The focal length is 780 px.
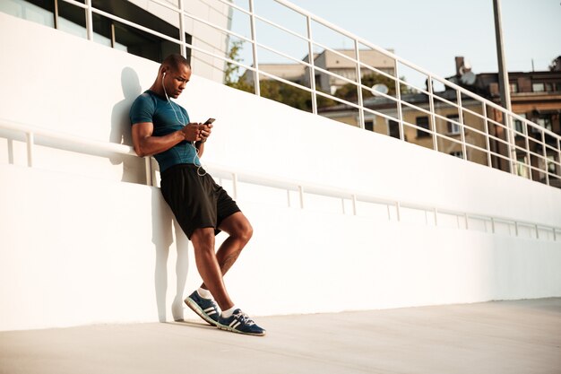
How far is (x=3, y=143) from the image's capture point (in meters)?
4.58

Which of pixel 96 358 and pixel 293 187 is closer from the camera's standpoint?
pixel 96 358

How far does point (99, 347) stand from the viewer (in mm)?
3758

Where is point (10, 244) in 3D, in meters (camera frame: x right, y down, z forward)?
(-1.42, 0.30, 4.11)

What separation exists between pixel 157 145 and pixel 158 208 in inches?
17.2

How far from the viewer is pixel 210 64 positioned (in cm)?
1432

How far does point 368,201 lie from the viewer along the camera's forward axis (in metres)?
8.96

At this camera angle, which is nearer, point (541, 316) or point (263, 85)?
point (541, 316)

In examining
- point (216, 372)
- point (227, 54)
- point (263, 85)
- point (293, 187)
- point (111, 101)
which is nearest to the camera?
point (216, 372)

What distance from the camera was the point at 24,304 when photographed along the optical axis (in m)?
4.11

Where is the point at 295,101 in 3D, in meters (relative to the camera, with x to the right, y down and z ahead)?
(1.42, -8.15, 74.94)

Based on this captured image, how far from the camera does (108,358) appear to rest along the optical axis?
3.51m

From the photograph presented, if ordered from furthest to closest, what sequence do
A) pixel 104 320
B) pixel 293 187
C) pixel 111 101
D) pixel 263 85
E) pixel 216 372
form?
pixel 263 85 → pixel 293 187 → pixel 111 101 → pixel 104 320 → pixel 216 372

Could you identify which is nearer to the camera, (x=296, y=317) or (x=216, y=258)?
(x=216, y=258)

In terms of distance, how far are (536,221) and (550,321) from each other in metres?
6.53

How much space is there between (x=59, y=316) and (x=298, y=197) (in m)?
3.68

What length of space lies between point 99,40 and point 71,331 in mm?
6944

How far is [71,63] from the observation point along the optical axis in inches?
204

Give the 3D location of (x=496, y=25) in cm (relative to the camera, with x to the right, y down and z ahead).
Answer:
(450, -337, 1636)

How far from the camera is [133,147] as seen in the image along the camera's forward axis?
17.2ft

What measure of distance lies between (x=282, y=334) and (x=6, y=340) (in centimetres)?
185

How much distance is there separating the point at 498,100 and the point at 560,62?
19.6 m

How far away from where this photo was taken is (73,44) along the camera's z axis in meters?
5.25
